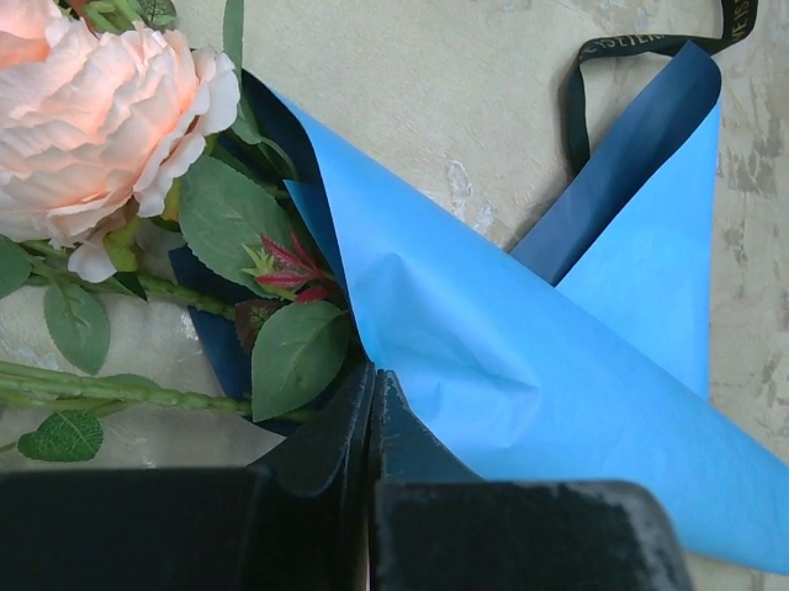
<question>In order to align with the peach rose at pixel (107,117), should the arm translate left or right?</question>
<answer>left</answer>
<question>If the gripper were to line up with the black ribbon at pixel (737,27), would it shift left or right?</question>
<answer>right</answer>
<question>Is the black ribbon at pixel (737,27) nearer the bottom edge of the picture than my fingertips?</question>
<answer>no</answer>
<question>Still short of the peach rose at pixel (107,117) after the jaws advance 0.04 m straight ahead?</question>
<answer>no</answer>
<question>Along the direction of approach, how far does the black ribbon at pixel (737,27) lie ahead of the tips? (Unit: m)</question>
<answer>0.287 m</answer>
